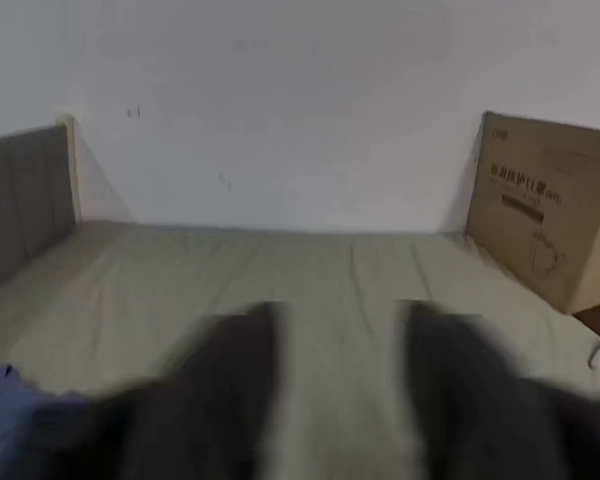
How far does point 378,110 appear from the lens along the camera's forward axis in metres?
0.988

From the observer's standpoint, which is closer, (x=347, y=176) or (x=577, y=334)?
(x=577, y=334)

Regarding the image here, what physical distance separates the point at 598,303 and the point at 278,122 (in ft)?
3.803

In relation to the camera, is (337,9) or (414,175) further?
(414,175)

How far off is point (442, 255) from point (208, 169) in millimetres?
837

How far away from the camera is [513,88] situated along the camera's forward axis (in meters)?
0.951

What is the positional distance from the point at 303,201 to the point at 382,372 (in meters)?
0.687

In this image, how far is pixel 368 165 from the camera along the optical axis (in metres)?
1.068

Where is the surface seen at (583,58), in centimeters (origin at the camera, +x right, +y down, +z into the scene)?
(124.8, -73.7, 86.3)

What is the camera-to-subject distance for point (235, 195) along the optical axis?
1.092 metres

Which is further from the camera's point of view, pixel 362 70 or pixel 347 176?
pixel 347 176

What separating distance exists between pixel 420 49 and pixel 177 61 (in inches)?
32.72

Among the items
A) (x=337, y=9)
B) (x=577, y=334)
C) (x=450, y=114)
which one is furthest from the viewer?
(x=450, y=114)

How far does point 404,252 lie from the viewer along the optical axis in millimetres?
1021

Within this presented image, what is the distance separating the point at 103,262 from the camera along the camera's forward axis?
0.824m

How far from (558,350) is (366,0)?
1150 millimetres

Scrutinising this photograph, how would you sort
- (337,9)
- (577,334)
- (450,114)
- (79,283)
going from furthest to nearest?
(450,114) → (337,9) → (79,283) → (577,334)

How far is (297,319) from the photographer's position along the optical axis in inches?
27.44

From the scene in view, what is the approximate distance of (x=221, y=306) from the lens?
2.357 ft

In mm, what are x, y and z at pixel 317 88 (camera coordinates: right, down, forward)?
(50, -485, 952)

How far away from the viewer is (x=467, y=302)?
753mm

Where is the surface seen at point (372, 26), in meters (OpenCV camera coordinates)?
(0.228, -0.693, 0.865)

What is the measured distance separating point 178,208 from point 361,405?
896 millimetres
